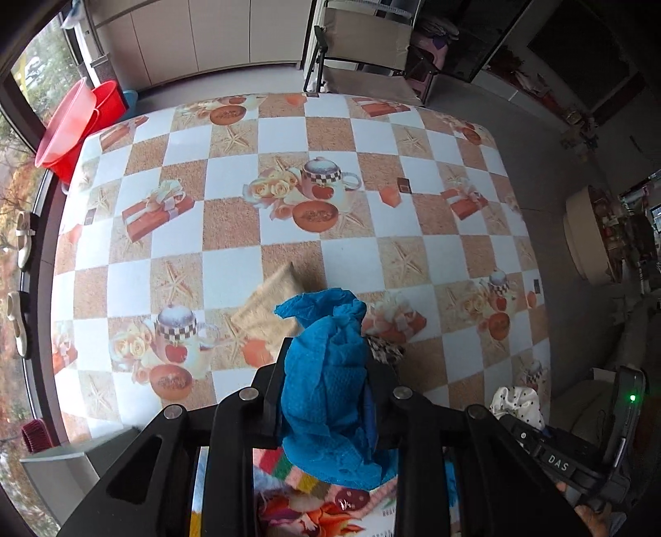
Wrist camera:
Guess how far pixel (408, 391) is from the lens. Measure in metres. 0.077 m
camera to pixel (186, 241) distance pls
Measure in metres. 0.246 m
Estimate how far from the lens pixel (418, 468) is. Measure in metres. 0.047 m
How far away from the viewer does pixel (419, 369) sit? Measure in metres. 0.262 m
